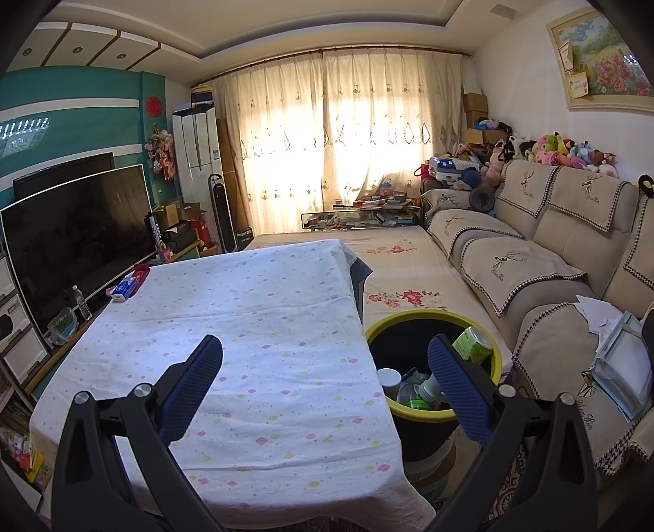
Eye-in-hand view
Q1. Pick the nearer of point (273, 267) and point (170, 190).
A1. point (273, 267)

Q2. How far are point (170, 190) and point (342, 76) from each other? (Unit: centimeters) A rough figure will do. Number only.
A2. 230

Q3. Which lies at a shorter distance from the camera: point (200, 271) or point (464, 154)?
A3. point (200, 271)

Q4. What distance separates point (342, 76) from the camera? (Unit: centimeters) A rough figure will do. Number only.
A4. 222

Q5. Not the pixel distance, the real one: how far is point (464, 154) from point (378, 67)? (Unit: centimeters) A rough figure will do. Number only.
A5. 137

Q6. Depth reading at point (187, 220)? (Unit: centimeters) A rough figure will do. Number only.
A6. 221

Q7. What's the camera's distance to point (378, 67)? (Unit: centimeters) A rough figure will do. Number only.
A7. 211

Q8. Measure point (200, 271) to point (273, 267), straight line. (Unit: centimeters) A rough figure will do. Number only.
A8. 20

